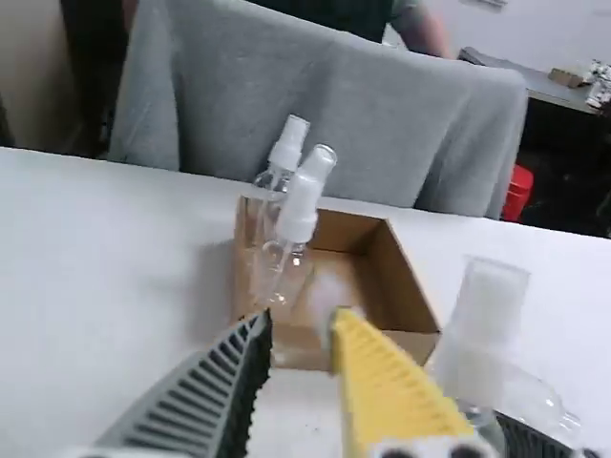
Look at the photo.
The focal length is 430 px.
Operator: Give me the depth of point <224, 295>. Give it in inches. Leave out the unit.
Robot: 14.5
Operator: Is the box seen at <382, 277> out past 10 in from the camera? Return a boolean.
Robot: true
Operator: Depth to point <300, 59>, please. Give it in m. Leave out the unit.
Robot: 0.467
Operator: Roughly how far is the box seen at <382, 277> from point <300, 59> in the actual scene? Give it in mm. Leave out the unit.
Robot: 249
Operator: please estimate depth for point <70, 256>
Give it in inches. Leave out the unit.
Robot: 14.3
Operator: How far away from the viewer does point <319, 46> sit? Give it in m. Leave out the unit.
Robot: 0.461
